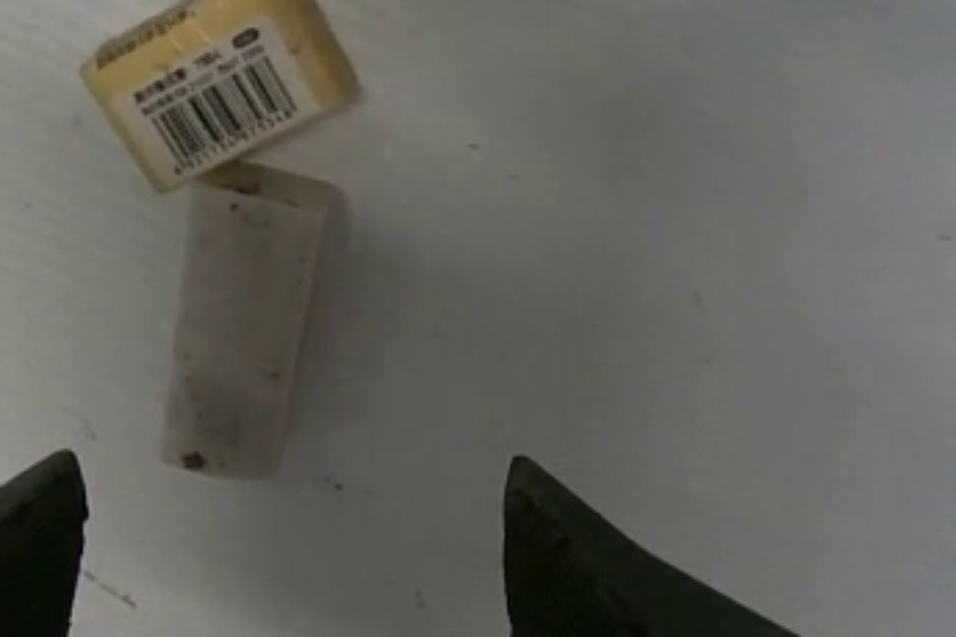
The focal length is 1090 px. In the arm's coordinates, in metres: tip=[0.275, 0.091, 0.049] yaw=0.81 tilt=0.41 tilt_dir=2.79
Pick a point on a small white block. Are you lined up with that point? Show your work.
Small white block: pixel (259, 222)
Going straight down, the gripper lands at: (339, 341)
Offset right in the picture ≈ -0.011 m
Offset up in the picture ≈ 0.024 m
Picture right, in the arm's axes = (cos(yaw), sin(yaw)) = (cos(0.81), sin(0.81)) = (0.689, 0.724)
Picture up, in the arm's axes = (-sin(yaw), cos(yaw)) = (-0.724, 0.689)
Move = offset right × picture right + offset up × picture up = -0.011 × (0.689, 0.724) + 0.024 × (-0.724, 0.689) = (-0.025, 0.009) m
Target = tip + move = (0.275, 0.091) + (-0.025, 0.009) = (0.250, 0.100) m
Length of the move = √((-0.025)² + 0.009²) = 0.027 m
Lined up (within 0.02 m)? 0.027 ≥ 0.02, so no
